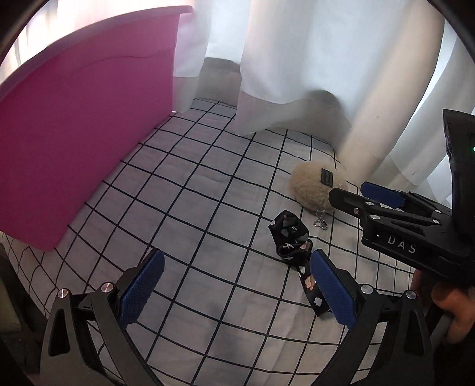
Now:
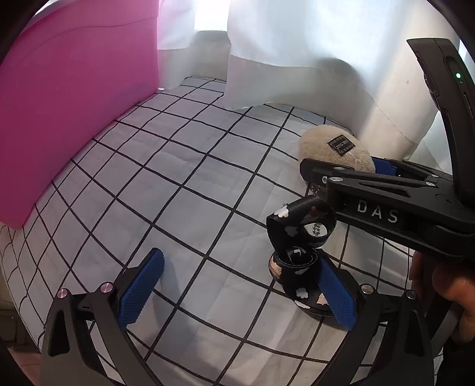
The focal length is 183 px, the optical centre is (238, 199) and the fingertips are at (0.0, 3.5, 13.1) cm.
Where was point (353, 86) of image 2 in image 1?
[335, 112]
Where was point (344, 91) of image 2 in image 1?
[327, 115]
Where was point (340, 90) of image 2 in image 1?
[324, 115]
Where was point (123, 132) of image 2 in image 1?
[152, 155]
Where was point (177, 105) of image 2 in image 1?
[194, 130]
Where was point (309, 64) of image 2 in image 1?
[302, 96]
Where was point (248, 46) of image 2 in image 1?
[259, 87]
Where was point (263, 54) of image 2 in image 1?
[270, 95]
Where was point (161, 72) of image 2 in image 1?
[175, 97]
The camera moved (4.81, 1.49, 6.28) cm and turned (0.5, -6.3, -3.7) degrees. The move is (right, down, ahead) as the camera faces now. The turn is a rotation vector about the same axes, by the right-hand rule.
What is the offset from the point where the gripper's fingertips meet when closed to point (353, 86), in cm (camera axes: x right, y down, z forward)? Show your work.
In image 1: (335, 112)
Lens distortion: too large to triangulate
Depth ≈ 16.8 cm
Right of the camera ≈ 15.0 cm
Down from the camera ≈ -14.6 cm
From the fingertips = (right, down, depth) − fingertips = (15.0, -14.6, 16.8) − (0.0, 3.5, 13.1) = (15.0, -18.1, 3.7) cm
Would the fingertips close on that exact spot? no
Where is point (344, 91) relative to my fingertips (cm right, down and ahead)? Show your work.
In image 1: (327, 115)
Lens distortion: too large to triangulate
Depth ≈ 18.2 cm
Right of the camera ≈ 14.3 cm
Down from the camera ≈ -14.4 cm
From the fingertips = (right, down, depth) − fingertips = (14.3, -14.4, 18.2) − (0.0, 3.5, 13.1) = (14.3, -17.9, 5.1) cm
Would the fingertips close on that exact spot? no
